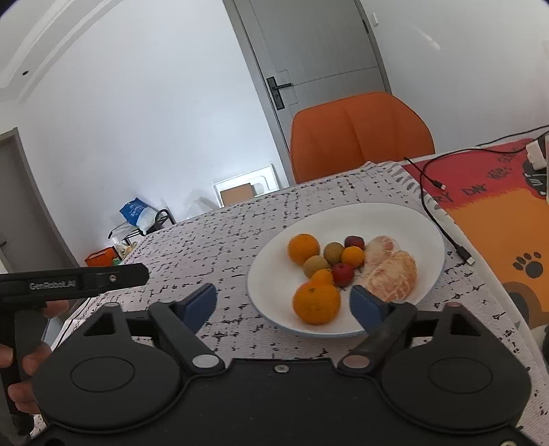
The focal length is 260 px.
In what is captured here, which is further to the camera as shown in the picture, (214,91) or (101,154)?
(101,154)

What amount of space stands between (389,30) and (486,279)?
59.57 inches

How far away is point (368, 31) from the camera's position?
127.7 centimetres

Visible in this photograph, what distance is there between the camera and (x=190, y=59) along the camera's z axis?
4.683 feet

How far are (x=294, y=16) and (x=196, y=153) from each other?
1208 mm

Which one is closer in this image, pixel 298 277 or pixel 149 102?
pixel 298 277

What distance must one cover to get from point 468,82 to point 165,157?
1.952 meters

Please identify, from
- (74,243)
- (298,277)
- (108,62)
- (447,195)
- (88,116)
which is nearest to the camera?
(298,277)

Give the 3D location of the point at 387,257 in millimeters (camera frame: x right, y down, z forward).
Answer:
(104, 30, 237)

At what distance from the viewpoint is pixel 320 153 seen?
29.66 inches

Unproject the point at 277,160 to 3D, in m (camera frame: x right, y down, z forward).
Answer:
(-0.033, -0.467, 1.756)

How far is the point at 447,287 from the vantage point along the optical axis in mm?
202

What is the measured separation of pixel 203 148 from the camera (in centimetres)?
174.0

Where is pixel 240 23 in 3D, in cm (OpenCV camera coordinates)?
(-28.0, -135.8, 129.9)

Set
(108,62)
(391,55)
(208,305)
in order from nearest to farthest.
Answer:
1. (208,305)
2. (391,55)
3. (108,62)

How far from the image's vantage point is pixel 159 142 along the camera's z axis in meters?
1.723

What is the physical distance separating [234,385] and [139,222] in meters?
2.045

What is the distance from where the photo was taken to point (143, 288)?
380 mm

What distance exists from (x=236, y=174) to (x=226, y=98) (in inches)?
21.93

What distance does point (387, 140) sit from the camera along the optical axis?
754 millimetres

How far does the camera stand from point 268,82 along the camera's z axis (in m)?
1.502

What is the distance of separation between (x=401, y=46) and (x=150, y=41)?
1708 millimetres

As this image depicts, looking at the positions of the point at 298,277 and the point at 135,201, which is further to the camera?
the point at 135,201
